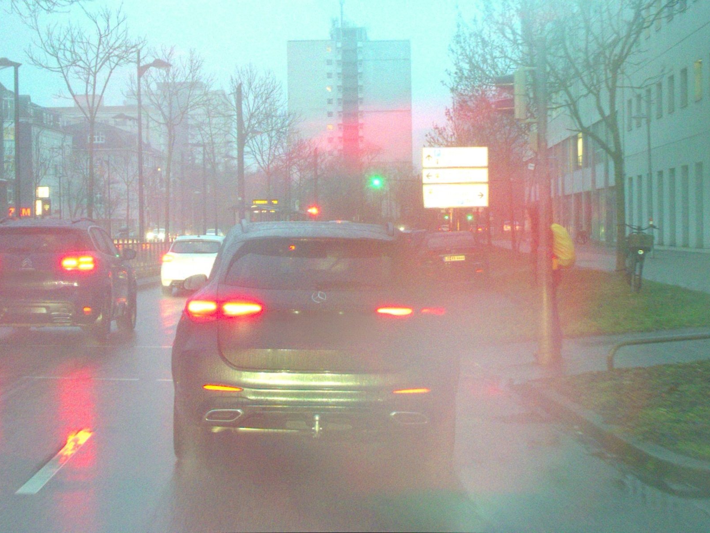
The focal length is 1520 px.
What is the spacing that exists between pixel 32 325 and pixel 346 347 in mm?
10836

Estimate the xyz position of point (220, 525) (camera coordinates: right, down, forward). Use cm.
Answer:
(-78, 149, 879)

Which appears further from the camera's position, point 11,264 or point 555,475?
point 11,264

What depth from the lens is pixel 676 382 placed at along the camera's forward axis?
13460 mm

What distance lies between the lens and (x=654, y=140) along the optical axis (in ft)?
206

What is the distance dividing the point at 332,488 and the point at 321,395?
54 centimetres

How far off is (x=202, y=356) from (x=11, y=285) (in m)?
10.6

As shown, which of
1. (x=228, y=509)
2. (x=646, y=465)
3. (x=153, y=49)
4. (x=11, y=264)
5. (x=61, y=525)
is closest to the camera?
(x=61, y=525)

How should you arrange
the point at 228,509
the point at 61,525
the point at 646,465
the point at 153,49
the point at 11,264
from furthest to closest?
the point at 153,49 → the point at 11,264 → the point at 646,465 → the point at 228,509 → the point at 61,525

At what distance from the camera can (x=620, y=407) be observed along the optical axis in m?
12.4

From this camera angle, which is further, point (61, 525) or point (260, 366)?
point (260, 366)

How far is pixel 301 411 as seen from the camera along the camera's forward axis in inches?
354

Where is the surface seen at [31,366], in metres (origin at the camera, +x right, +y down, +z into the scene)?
(-4.06, 1.25, 19.07)

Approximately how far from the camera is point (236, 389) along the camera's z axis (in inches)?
352

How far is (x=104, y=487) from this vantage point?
901 cm

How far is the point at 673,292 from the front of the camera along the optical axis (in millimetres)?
25330

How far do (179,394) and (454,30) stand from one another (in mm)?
55581

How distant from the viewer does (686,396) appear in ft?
41.1

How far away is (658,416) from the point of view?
11.5 meters

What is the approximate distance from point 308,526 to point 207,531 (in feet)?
1.91

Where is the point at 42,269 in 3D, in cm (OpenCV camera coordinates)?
(-392, 4, 1904)

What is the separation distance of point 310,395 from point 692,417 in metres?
3.74

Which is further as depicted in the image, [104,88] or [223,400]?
[104,88]
